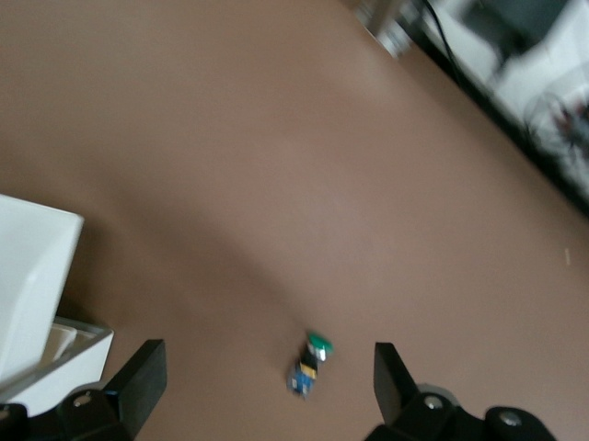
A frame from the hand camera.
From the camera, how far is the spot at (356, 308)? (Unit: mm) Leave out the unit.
511

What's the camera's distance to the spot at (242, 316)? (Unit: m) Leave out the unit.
0.504

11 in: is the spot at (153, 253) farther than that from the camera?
yep

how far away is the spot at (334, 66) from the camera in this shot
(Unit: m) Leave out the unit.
0.511

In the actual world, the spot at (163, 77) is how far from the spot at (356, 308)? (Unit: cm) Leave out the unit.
42.8

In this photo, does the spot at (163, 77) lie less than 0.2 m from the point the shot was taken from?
nope

